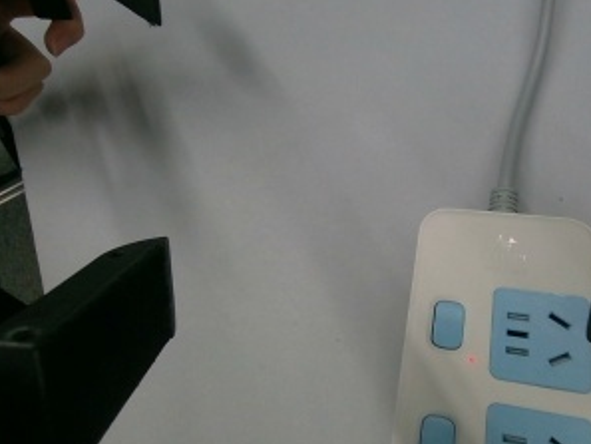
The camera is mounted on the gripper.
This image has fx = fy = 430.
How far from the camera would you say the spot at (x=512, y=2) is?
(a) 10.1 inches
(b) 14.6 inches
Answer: a
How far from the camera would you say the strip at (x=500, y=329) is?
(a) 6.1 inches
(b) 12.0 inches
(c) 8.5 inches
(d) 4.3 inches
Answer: a
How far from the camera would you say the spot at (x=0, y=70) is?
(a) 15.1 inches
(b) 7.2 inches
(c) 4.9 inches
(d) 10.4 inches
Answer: d
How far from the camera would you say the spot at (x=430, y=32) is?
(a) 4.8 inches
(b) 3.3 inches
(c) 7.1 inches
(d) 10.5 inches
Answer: d
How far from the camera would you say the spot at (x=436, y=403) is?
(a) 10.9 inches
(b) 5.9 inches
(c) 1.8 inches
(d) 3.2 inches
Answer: b
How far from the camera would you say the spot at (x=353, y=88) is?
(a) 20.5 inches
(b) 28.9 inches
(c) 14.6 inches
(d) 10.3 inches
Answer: d
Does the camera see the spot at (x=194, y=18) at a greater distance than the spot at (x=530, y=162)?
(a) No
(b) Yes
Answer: b
